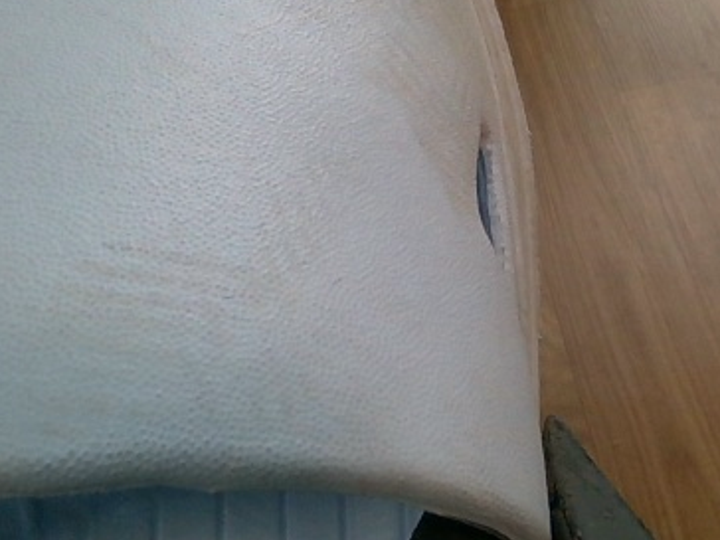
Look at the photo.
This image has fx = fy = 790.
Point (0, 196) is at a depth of 6.8 centimetres.
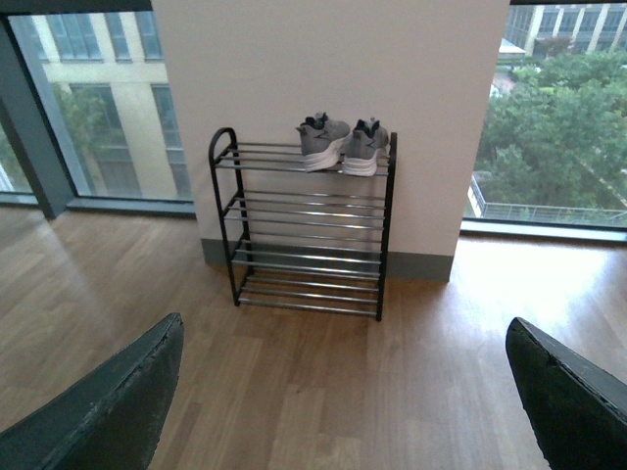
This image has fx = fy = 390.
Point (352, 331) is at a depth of 115.1 centimetres.
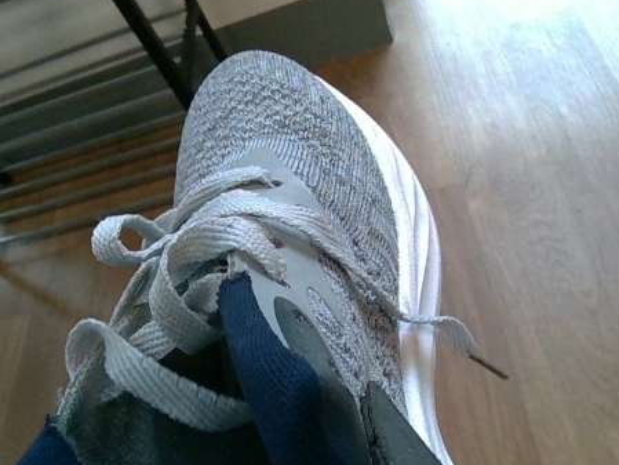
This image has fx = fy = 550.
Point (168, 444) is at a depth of 10.2 centimetres.
